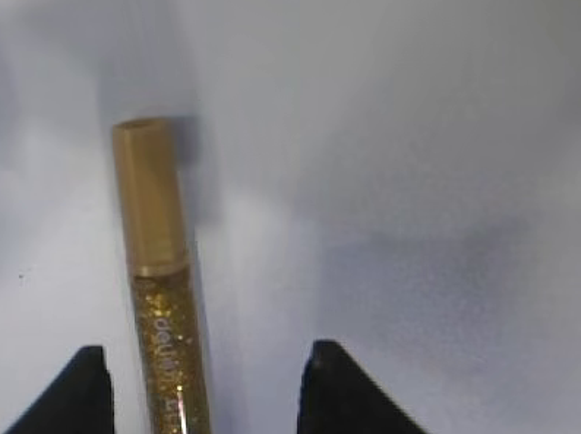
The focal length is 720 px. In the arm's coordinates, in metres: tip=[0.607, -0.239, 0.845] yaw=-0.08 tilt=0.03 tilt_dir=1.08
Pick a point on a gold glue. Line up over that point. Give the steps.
Gold glue: pixel (170, 374)
Where the gripper would land: (197, 258)
Offset right in the picture: about -0.006 m
Offset up in the picture: about -0.025 m
Picture right, in the arm's axes = (cos(yaw), sin(yaw)) = (cos(-0.08), sin(-0.08)) = (0.997, -0.080)
Picture up, in the arm's axes = (-sin(yaw), cos(yaw)) = (0.080, 0.997)
Move = offset right * picture right + offset up * picture up = -0.006 * (0.997, -0.080) + (-0.025) * (0.080, 0.997) = (-0.008, -0.024) m
Goal = tip + move = (0.607, -0.239) + (-0.008, -0.024) = (0.599, -0.263) m
Length of the move = sqrt((-0.008)^2 + (-0.024)^2) = 0.025 m
Lined up before the move (within 0.02 m)? 0.025 >= 0.02, so no
